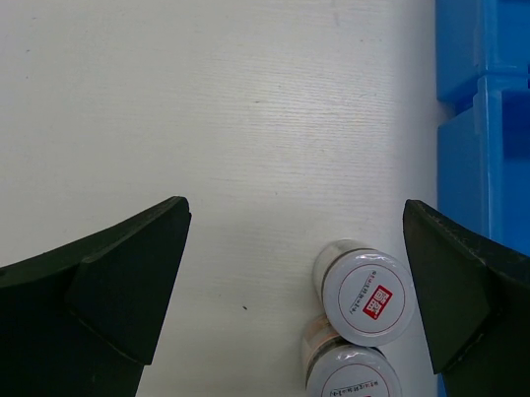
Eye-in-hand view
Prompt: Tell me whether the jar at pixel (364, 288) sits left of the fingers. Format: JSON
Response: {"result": false}

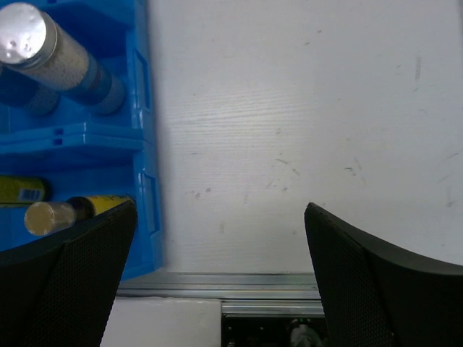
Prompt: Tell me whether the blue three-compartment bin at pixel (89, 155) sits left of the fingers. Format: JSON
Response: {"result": true}

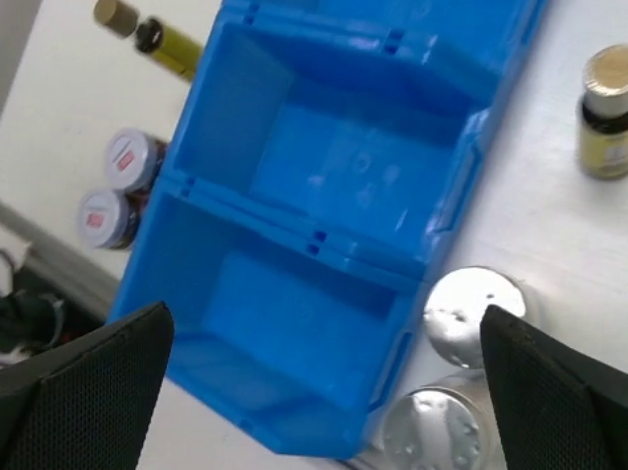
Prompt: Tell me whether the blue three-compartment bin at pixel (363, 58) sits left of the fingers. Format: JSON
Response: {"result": false}

